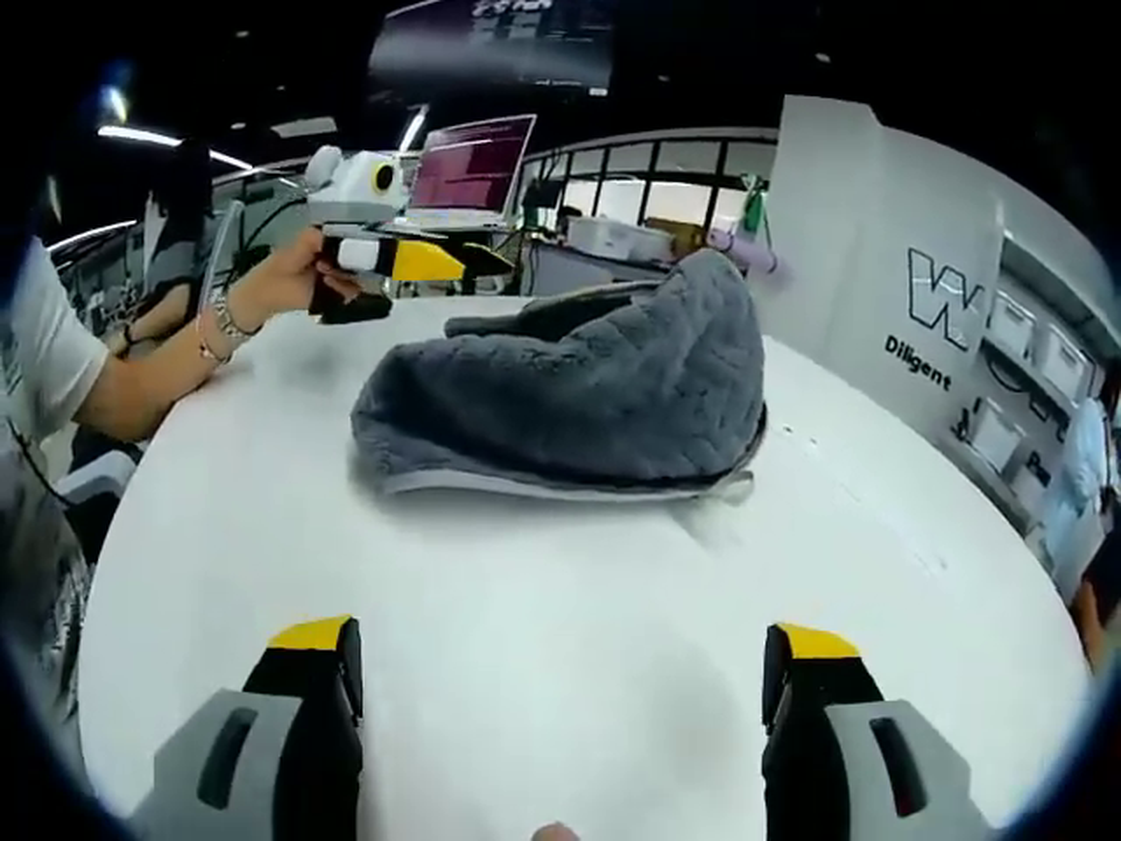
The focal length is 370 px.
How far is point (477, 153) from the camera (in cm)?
57.0
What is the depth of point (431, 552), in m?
0.156
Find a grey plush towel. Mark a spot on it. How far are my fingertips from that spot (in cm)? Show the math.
Where the fingertips would meet: at (594, 600), depth ≈ 12.8 cm
Grey plush towel: at (613, 389), depth ≈ 17.6 cm
Forward = object depth - fingertip depth = 17.6 - 12.8 = 4.8 cm
Right of the fingertips ≈ 1.3 cm
Down from the fingertips ≈ -8.4 cm
Total distance = sqrt(forward^2 + right^2 + down^2) = sqrt(4.8^2 + 1.3^2 + (-8.4)^2) = 9.8 cm
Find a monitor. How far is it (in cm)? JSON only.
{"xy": [468, 167], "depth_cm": 59.1}
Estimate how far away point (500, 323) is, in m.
0.208
